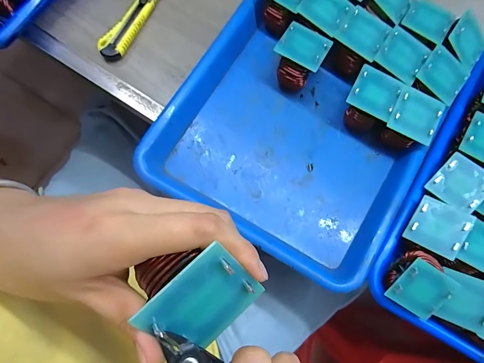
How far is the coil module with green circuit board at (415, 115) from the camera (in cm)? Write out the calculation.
Edge pixels: (426, 94), (406, 137)
Real size ~ 5.0 cm
Size in pixels = sqrt((426 - 406)**2 + (137 - 94)**2) = 47 px
Focal length ~ 290 px
Depth = focal length * real size / size in pixels = 290 * 5.0 / 47 = 30.9 cm
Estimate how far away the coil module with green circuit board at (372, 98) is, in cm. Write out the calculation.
Edge pixels: (383, 72), (356, 132)
Real size ~ 7.0 cm
Size in pixels = sqrt((383 - 356)**2 + (132 - 72)**2) = 66 px
Depth = focal length * real size / size in pixels = 290 * 7.0 / 66 = 30.8 cm
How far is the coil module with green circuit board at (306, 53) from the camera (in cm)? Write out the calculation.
Edge pixels: (314, 31), (281, 88)
Real size ~ 7.1 cm
Size in pixels = sqrt((314 - 281)**2 + (88 - 31)**2) = 66 px
Depth = focal length * real size / size in pixels = 290 * 7.1 / 66 = 31.2 cm
